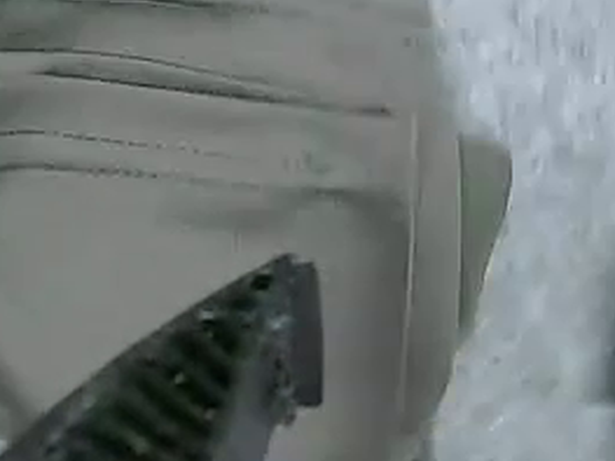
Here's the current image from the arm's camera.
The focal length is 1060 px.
Judging from the image, how far is the olive shirt at (94,150) from the spot at pixel (333,47)?
2.2 inches.

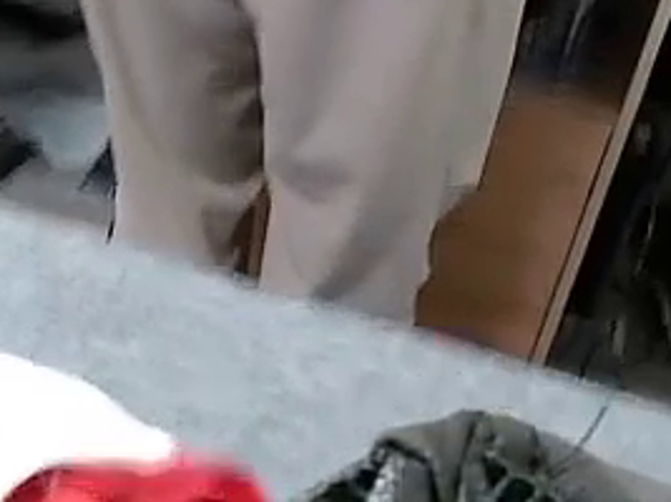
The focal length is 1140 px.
Judging from the image, how far is the spot at pixel (400,299) from the spot at pixel (121,94)?
11.7 inches.

